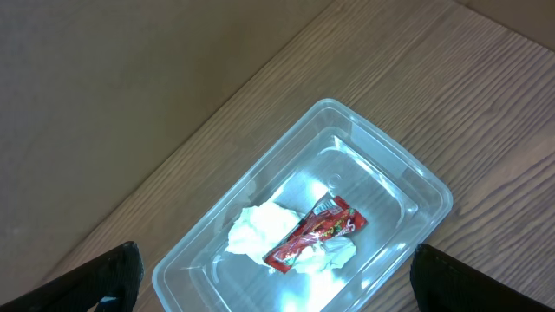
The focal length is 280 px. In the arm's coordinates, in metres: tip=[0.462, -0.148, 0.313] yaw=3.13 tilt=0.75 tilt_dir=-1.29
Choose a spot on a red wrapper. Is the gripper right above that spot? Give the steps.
Red wrapper: at (332, 220)
Spot straight below the gripper: (333, 242)
Gap right in the picture ≈ 0.001 m
Gap up in the picture ≈ 0.027 m
Picture right, in the arm's axes = (cos(yaw), sin(yaw)) = (cos(3.13), sin(3.13)) = (-1.000, 0.012)
Picture up, in the arm's axes = (-sin(yaw), cos(yaw)) = (-0.012, -1.000)
Move = gap right × picture right + gap up × picture up = 0.001 × (-1.000, 0.012) + 0.027 × (-0.012, -1.000) = (-0.001, -0.027) m
Target = tip + move = (0.462, -0.148) + (-0.001, -0.027) = (0.461, -0.175) m
Length of the move = √((-0.001)² + (-0.027)²) = 0.027 m
Lined up (within 0.02 m)? 0.027 ≥ 0.02, so no
